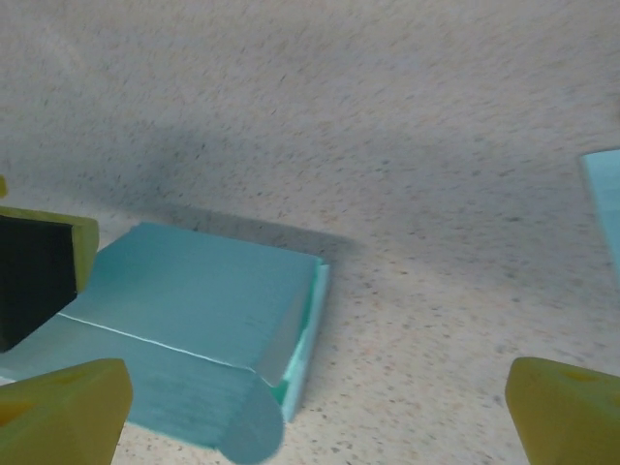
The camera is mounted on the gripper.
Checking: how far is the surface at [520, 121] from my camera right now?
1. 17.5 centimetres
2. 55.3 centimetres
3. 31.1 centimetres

3

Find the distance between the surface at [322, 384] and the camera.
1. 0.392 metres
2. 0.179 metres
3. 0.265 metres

3

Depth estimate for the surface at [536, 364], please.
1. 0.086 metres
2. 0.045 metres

1

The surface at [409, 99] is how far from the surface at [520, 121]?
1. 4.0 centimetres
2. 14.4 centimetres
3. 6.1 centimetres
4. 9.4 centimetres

4

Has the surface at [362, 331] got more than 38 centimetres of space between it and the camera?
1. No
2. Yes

1

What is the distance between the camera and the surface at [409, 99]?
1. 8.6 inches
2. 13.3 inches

2

